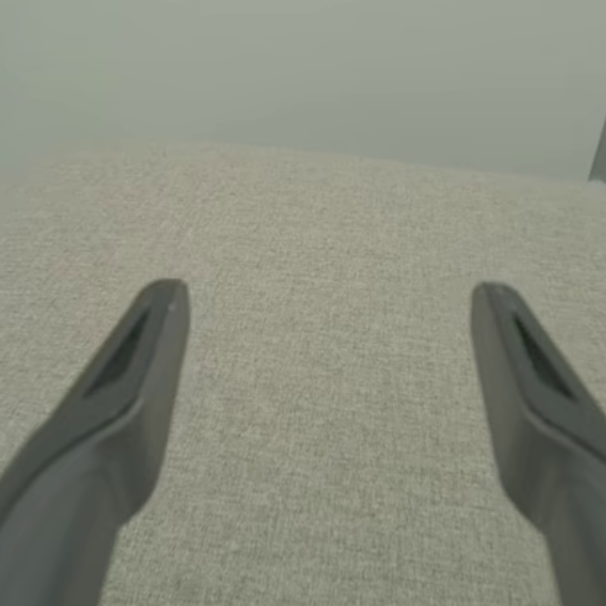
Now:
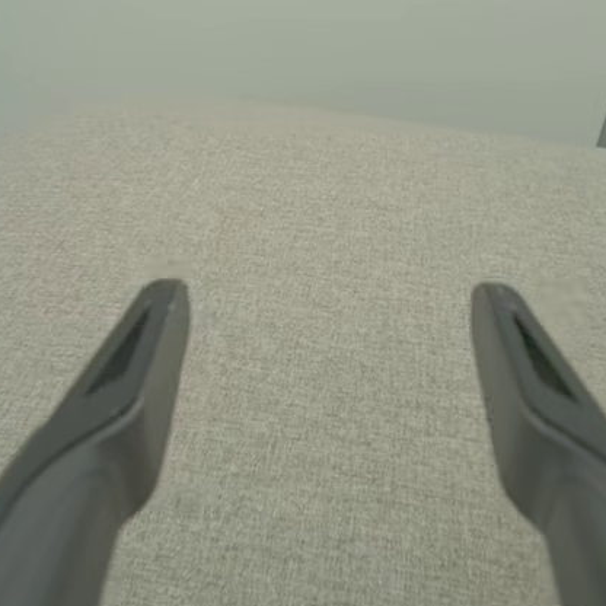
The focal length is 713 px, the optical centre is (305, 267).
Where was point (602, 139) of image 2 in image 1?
[594, 169]
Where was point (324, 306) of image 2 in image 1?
[323, 364]
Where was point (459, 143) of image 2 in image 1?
[454, 183]
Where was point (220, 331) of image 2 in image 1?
[218, 394]
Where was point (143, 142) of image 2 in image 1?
[136, 189]
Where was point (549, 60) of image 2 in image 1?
[541, 90]
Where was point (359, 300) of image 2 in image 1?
[358, 357]
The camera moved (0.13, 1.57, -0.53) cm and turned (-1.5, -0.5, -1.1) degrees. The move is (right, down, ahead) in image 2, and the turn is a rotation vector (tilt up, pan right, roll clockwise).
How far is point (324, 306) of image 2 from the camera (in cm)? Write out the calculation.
In image 1: (323, 364)
Lens distortion: small
With the camera's turn undone = (323, 364) rotated by (1.5, 0.5, 1.1) degrees = (327, 345)
Shift in y = 345 - 306 = 39 px
Pixels from centre = 345 - 267 = 78 px
Depth = (focal length * move down - pixels from centre * move ahead) / shift = (713 * 1.57 - 78 * (-0.53)) / 39 = (1119.41 - (-41.34)) / 39 = 1160.75 / 39 = 29.8 cm
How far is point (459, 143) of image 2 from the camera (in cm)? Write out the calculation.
In image 1: (454, 183)
Lens distortion: small
With the camera's turn undone = (454, 183) rotated by (1.5, 0.5, 1.1) degrees = (463, 167)
Shift in y = 167 - 143 = 24 px
Pixels from centre = 167 - 267 = -100 px
Depth = (focal length * move down - pixels from centre * move ahead) / shift = (713 * 1.57 - (-100) * (-0.53)) / 24 = (1119.41 - 53) / 24 = 1066.41 / 24 = 44.4 cm
